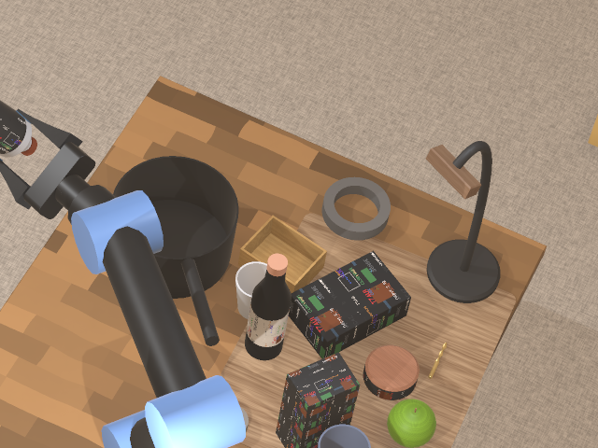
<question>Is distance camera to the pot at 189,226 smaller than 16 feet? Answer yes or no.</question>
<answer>Yes.</answer>
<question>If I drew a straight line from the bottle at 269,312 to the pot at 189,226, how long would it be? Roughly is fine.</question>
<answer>1 foot.</answer>
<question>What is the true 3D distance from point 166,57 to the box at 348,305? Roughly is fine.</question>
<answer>5 feet.</answer>
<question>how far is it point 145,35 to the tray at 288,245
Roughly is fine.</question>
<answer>4 feet.</answer>
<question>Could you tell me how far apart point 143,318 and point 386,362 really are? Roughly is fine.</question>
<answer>2 feet.</answer>
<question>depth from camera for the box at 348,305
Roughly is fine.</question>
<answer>11 feet.</answer>
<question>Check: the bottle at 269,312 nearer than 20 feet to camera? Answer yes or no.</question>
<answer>Yes.</answer>
